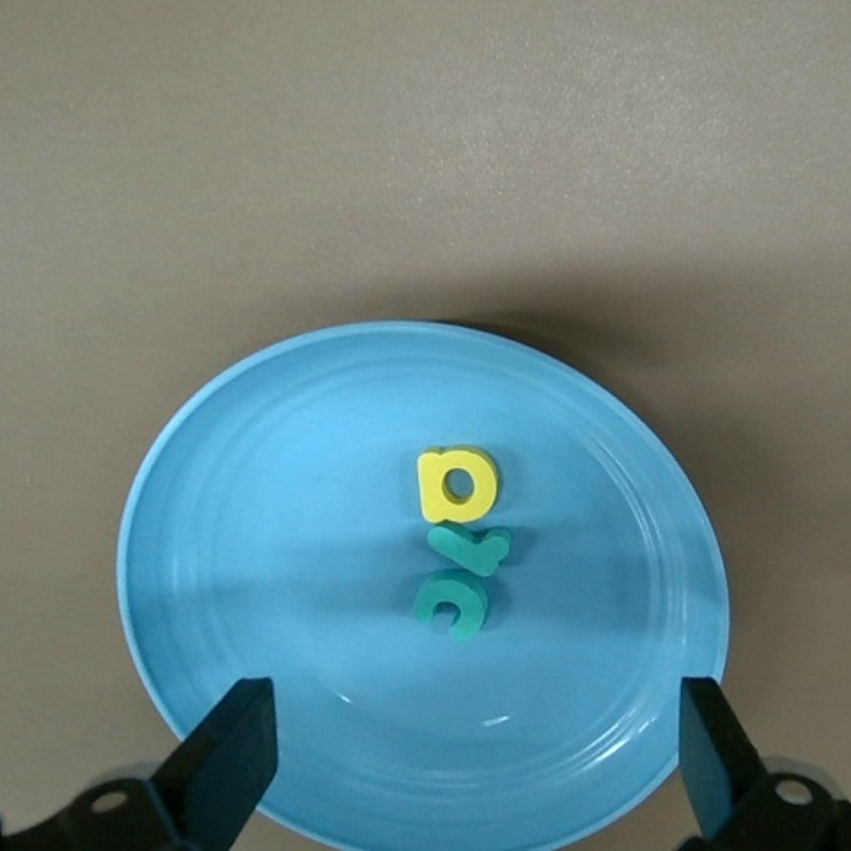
The blue plate at (275,557) lies roughly 0.106 m from the fingertips.
With respect to the gripper tips, the lateral displacement of the yellow letter at (440,504) is 0.016 m left.
Along the gripper's pointing direction, the yellow letter at (440,504) lies ahead of the fingertips by 0.059 m.
